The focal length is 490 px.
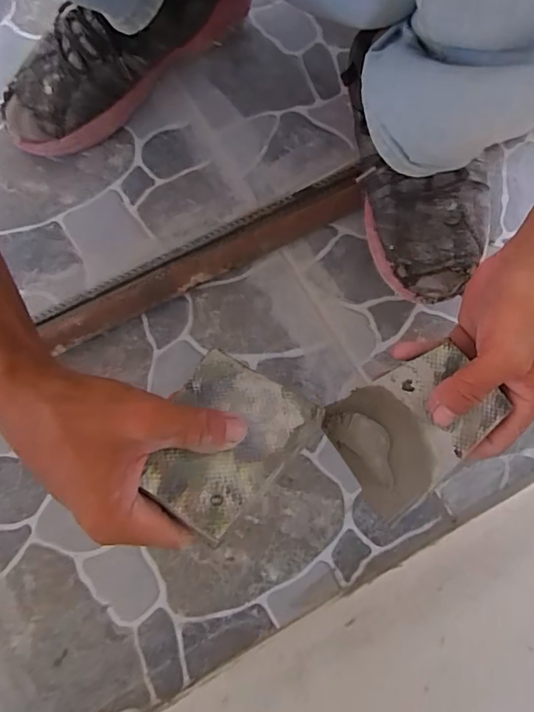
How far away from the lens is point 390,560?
42.5 centimetres

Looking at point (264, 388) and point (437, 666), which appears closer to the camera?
point (437, 666)

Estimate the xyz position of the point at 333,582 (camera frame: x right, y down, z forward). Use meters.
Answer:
(0.058, 0.191, 0.427)

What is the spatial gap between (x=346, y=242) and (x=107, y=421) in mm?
304

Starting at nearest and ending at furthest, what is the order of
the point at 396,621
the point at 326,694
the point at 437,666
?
the point at 437,666 < the point at 326,694 < the point at 396,621

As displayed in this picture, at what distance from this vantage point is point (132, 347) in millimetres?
467

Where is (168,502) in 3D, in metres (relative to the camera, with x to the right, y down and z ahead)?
(-0.051, 0.076, 0.268)

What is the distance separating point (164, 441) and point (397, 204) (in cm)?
26.8

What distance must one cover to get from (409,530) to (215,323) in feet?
0.840

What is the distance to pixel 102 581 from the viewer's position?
442 mm

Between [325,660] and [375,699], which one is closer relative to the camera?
[375,699]

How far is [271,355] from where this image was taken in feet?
1.515

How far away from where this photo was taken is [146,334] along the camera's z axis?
1.540ft

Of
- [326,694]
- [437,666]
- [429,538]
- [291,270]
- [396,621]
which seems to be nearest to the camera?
[437,666]

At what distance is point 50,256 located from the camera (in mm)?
477

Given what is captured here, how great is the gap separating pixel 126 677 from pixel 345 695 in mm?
229

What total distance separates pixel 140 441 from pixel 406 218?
0.901ft

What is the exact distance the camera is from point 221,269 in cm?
45.2

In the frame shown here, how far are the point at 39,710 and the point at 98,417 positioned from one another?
0.329m

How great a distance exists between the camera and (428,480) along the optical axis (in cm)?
31.2

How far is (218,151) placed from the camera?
489mm

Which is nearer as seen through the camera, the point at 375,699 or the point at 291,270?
the point at 375,699

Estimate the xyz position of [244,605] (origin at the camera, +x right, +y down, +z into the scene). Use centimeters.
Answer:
(-1.8, 20.8, 43.0)
